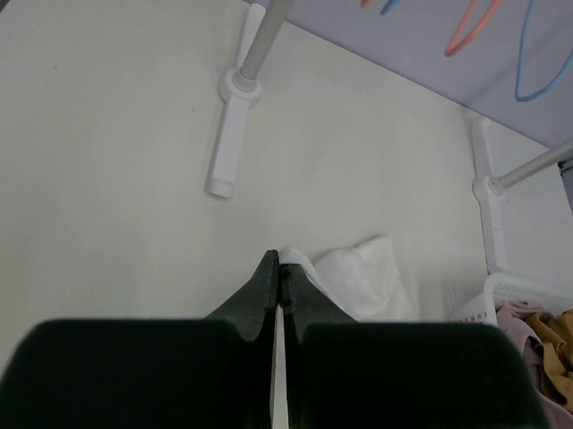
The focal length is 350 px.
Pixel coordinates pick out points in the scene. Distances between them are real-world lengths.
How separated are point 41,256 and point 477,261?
62.8 cm

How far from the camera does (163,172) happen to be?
0.43 m

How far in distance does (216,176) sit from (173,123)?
101 millimetres

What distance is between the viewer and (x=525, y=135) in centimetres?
84.4

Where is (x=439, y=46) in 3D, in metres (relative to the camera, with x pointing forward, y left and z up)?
(0.658, -0.288, 0.328)

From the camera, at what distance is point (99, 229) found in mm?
374

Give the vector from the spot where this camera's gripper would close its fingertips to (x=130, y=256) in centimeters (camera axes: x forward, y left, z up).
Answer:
(22.7, 16.9, -2.3)

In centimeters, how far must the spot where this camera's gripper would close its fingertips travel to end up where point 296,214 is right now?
33.6

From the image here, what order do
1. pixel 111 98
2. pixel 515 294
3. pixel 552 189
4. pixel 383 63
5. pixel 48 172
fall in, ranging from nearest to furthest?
pixel 48 172
pixel 111 98
pixel 515 294
pixel 383 63
pixel 552 189

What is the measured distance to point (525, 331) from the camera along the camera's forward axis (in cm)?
42.2

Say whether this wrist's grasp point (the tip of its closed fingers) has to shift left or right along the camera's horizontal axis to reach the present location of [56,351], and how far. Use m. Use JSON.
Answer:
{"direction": "left", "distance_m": 0.020}

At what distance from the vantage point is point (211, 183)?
431 mm

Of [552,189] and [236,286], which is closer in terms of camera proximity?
[236,286]

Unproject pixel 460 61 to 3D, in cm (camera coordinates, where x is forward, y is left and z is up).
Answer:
(68.3, -34.2, 31.0)

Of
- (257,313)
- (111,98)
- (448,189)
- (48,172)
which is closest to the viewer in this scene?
(257,313)

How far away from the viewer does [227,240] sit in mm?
428

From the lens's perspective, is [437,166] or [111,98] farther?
[437,166]

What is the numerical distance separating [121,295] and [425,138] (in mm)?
591

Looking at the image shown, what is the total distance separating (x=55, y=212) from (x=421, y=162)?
0.57m

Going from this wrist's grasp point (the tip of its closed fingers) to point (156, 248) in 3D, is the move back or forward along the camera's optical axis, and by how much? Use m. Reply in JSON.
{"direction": "forward", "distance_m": 0.241}

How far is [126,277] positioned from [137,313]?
0.04 metres

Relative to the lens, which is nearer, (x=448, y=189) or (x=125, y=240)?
(x=125, y=240)

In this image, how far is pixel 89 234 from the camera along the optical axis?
0.37 meters

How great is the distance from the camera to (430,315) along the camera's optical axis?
509 millimetres

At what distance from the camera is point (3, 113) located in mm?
381

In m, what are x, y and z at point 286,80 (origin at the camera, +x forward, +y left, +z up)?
(0.580, 0.003, 0.228)

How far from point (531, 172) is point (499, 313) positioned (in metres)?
0.28
